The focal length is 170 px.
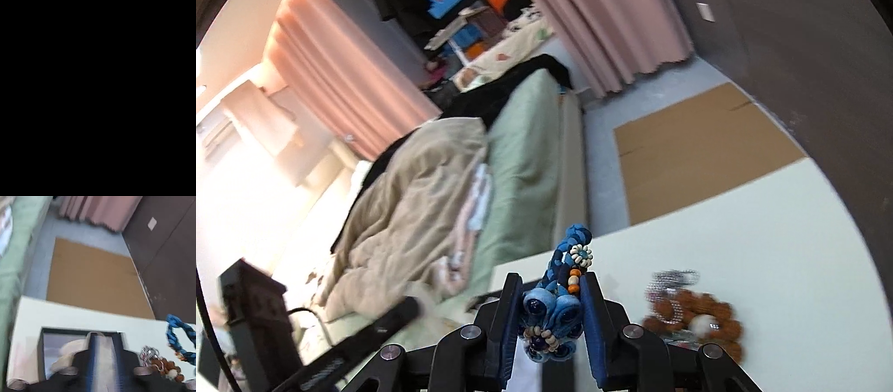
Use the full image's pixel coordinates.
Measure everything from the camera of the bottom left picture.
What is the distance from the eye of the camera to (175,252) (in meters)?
0.994

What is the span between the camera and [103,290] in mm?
1064

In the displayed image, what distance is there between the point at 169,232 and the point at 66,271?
0.756m

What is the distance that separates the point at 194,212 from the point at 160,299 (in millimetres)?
620

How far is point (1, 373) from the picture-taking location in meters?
0.191

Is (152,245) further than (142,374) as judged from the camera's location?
Yes

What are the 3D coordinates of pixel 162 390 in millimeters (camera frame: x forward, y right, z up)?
(63, 28, -43)

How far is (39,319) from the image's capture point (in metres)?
0.260

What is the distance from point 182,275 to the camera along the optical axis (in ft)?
2.983

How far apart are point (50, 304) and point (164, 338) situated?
0.247 meters

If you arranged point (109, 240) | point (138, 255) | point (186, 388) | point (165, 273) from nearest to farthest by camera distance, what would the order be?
1. point (186, 388)
2. point (165, 273)
3. point (138, 255)
4. point (109, 240)

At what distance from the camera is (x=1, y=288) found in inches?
10.84

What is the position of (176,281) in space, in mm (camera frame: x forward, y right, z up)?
(955, 476, 79)

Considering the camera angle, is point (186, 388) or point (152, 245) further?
point (152, 245)

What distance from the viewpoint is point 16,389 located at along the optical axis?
63 millimetres

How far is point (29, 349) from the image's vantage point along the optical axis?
22.1 centimetres

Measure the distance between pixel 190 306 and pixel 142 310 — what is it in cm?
32.9
